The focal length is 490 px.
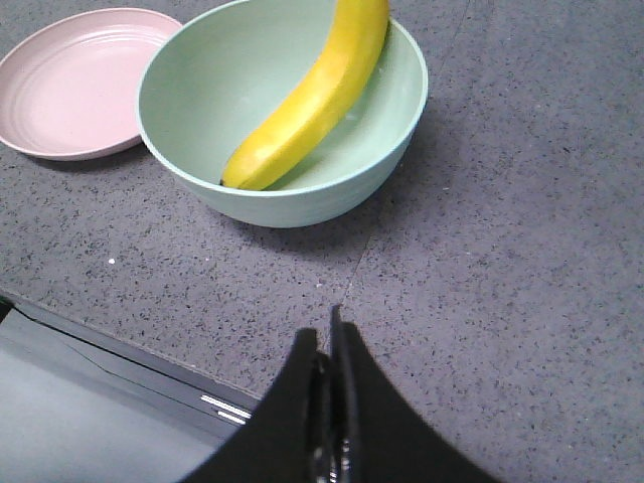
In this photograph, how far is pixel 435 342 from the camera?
1.078 feet

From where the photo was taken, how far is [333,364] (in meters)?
0.096

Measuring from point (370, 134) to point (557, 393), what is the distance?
8.98 inches

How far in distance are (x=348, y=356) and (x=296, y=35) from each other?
0.360 metres

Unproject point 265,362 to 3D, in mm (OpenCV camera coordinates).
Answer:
(-35, 88, 328)

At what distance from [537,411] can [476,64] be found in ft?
1.035

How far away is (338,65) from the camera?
358 millimetres

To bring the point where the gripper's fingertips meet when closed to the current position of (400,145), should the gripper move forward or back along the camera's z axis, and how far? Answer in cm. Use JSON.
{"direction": "forward", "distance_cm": 18.5}

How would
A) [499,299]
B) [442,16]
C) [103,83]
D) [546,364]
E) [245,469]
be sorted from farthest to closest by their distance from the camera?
[442,16], [103,83], [499,299], [546,364], [245,469]

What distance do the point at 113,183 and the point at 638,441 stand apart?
1.357 feet

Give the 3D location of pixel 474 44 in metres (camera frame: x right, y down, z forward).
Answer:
(0.152, -0.181, 0.487)

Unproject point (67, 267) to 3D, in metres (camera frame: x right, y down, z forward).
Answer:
(-0.189, 0.028, 0.377)

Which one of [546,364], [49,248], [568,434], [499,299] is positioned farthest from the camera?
[49,248]

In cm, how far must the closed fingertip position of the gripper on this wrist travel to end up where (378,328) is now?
22.6

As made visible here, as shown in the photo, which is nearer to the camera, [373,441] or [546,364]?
[373,441]

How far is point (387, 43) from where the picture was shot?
37.0 cm

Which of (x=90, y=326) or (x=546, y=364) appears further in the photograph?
(x=90, y=326)

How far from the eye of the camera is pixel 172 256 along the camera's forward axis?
14.82 inches

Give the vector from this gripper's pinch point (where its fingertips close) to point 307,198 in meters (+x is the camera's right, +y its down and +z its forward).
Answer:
(-0.010, -0.050, 0.172)

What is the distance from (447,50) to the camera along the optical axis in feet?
1.591

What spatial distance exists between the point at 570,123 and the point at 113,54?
436 millimetres

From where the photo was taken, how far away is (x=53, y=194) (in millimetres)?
416

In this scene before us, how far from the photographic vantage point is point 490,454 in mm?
291

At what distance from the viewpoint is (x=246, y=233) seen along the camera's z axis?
383 millimetres

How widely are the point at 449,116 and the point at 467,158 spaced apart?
0.050 metres

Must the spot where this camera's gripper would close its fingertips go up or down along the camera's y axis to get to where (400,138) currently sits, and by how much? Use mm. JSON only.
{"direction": "up", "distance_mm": 87}
